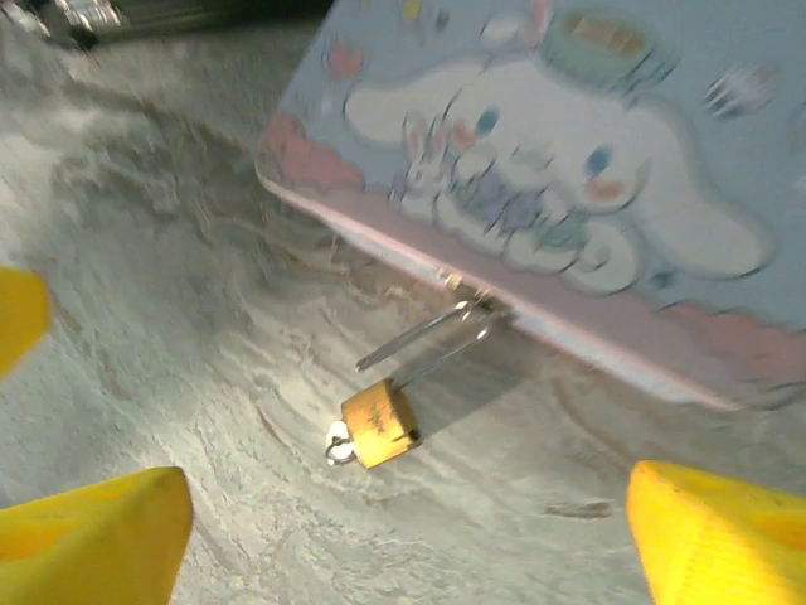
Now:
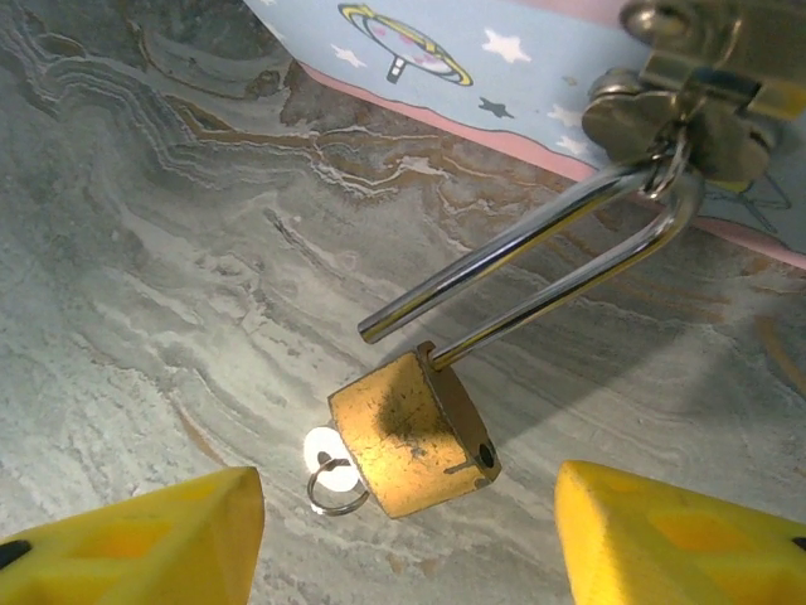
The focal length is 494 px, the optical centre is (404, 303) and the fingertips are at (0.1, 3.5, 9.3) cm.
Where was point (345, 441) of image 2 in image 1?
[347, 427]
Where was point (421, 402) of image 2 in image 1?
[385, 404]
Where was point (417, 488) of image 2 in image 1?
[379, 450]
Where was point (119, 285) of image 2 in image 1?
[235, 340]
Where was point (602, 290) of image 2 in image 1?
[480, 359]
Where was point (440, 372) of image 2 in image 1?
[395, 392]
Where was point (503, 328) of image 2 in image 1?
[420, 370]
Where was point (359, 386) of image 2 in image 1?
[356, 397]
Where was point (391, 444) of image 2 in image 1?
[368, 426]
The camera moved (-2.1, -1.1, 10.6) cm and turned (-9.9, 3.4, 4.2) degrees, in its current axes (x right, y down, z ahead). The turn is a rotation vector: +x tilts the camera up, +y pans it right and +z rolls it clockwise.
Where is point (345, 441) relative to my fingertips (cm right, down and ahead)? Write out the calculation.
In image 1: (347, 427)
Lens distortion: small
With the camera's turn undone = (347, 427) rotated by (9.9, -3.4, -4.2) degrees = (325, 345)
Disparity in y = 345 - 441 = -96 px
Pixels from centre = 345 - 303 = 42 px
Depth = (focal length * move down - pixels from centre * move ahead) / disparity = (494 * (-1.1) - 42 * 10.6) / (-96) = (-543.4 - 445.2) / (-96) = -988.6 / (-96) = 10.3 cm
Right of the camera = (x - centre x) * depth / focal length = (345 - 404) * 10.3 / 494 = -1.2 cm
Down from the camera = (y - centre y) * depth / focal length = (441 - 303) * 10.3 / 494 = 2.9 cm
Offset = (right, down, depth) - fingertips = (-1.2, 2.9, 10.3) - (0.1, 3.5, 9.3) = (-1.3, -0.6, 1.0) cm
Between the fingers? maybe
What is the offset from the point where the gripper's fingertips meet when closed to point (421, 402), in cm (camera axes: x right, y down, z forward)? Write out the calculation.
In image 1: (385, 404)
Lens distortion: small
With the camera's turn undone = (385, 404) rotated by (9.9, -3.4, -4.2) degrees = (360, 320)
Disparity in y = 320 - 402 = -82 px
Pixels from centre = 320 - 303 = 17 px
Depth = (focal length * move down - pixels from centre * move ahead) / disparity = (494 * (-1.1) - 17 * 10.6) / (-82) = (-543.4 - 180.2) / (-82) = -723.6 / (-82) = 8.8 cm
Right of the camera = (x - centre x) * depth / focal length = (421 - 404) * 8.8 / 494 = 0.3 cm
Down from the camera = (y - centre y) * depth / focal length = (402 - 303) * 8.8 / 494 = 1.8 cm
Offset = (right, down, depth) - fingertips = (0.3, 1.8, 8.8) - (0.1, 3.5, 9.3) = (0.2, -1.7, -0.5) cm
Between the fingers? no
